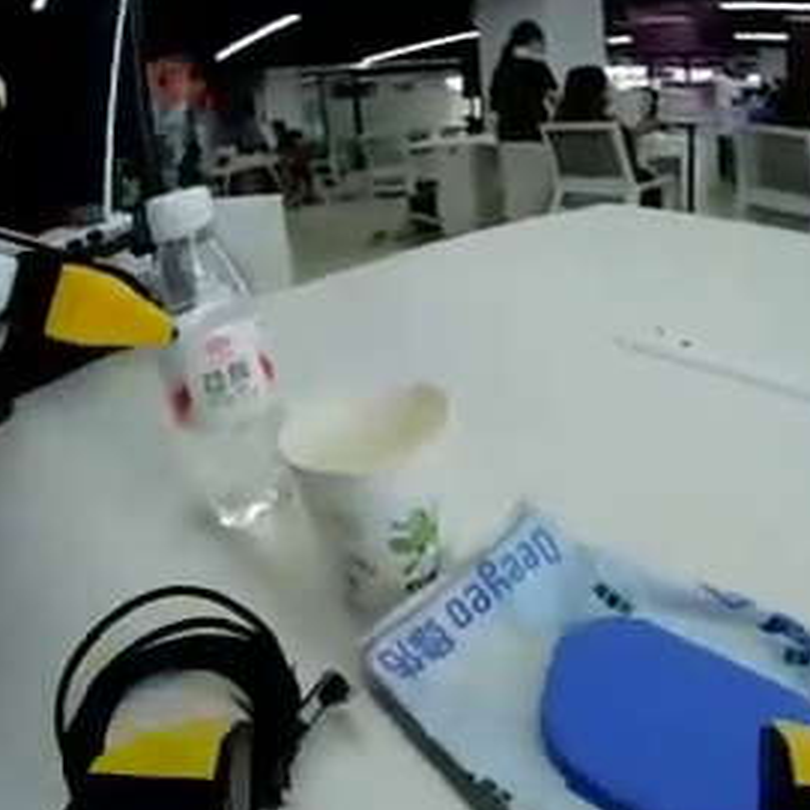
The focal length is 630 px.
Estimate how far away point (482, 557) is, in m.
0.248
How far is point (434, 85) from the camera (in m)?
5.154
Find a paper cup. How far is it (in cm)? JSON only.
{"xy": [366, 476], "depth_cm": 21.2}
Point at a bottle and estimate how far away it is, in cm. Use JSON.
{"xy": [219, 378], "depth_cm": 27.7}
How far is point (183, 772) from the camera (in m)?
0.079
